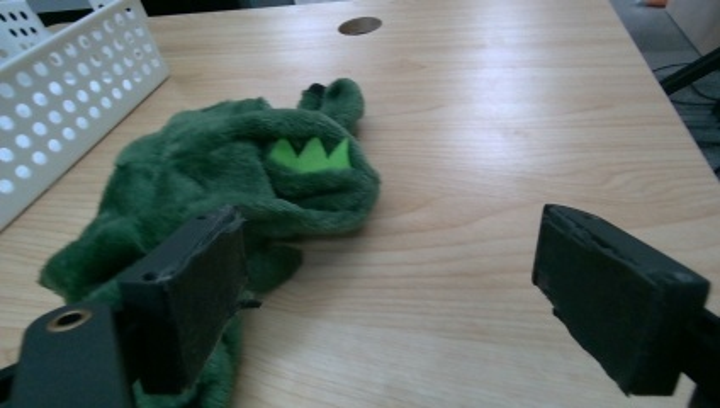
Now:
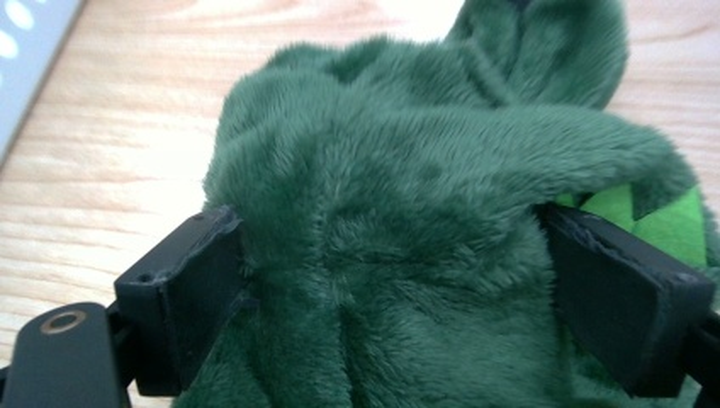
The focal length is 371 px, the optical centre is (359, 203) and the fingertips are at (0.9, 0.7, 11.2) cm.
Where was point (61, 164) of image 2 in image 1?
[88, 176]
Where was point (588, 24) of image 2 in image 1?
[339, 99]
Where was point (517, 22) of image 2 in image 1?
[318, 104]
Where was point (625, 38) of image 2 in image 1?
[357, 98]
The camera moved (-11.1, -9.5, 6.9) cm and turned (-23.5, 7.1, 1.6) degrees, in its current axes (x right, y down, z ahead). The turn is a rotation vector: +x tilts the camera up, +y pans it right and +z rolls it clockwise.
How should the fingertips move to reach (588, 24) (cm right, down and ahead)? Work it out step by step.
Match in image 1: (339, 99)
Lens distortion: small
With the camera's turn undone = (339, 99) rotated by (23.5, -7.1, -1.6) degrees = (275, -102)
Shift in x = 275 - 588 = -313 px
Pixels from centre = 275 - 359 = -84 px
Depth = (focal length · move right - pixels from centre · move ahead) / shift = (371 · (-11.1) - (-84) · 6.9) / (-313) = (-4118.1 - (-579.6)) / (-313) = -3538.5 / (-313) = 11.3 cm
Right of the camera = (x - centre x) · depth / focal length = (588 - 359) · 11.3 / 371 = 7.0 cm
Down from the camera = (y - centre y) · depth / focal length = (24 - 203) · 11.3 / 371 = -5.5 cm
From the fingertips = (right, down, depth) - fingertips = (7.0, -5.5, 11.3) - (0.9, 0.7, 11.2) = (6.1, -6.2, 0.1) cm
Would the fingertips close on that exact spot? no
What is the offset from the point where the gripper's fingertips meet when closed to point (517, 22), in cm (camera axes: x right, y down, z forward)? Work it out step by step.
Match in image 1: (318, 104)
Lens distortion: small
With the camera's turn undone = (318, 104) rotated by (23.5, -7.1, -1.6) degrees = (248, -95)
Shift in x = 248 - 517 = -269 px
Pixels from centre = 248 - 359 = -111 px
Depth = (focal length · move right - pixels from centre · move ahead) / shift = (371 · (-11.1) - (-111) · 6.9) / (-269) = (-4118.1 - (-765.9)) / (-269) = -3352.2 / (-269) = 12.5 cm
Right of the camera = (x - centre x) · depth / focal length = (517 - 359) · 12.5 / 371 = 5.3 cm
Down from the camera = (y - centre y) · depth / focal length = (22 - 203) · 12.5 / 371 = -6.1 cm
From the fingertips = (right, down, depth) - fingertips = (5.3, -6.1, 12.5) - (0.9, 0.7, 11.2) = (4.4, -6.8, 1.3) cm
Would the fingertips close on that exact spot? no
